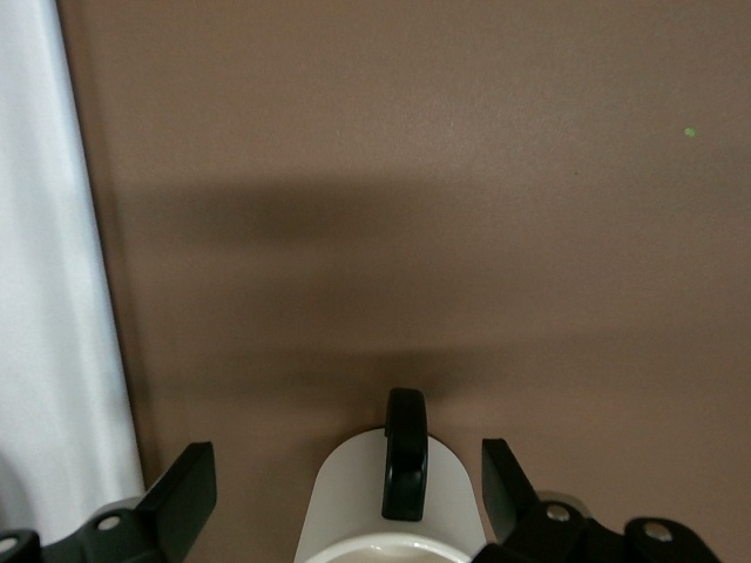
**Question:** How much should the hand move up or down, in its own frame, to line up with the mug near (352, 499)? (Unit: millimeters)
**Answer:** down by 36

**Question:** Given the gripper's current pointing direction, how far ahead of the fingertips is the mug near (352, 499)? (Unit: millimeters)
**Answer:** 26

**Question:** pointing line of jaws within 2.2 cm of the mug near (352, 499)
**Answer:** nope

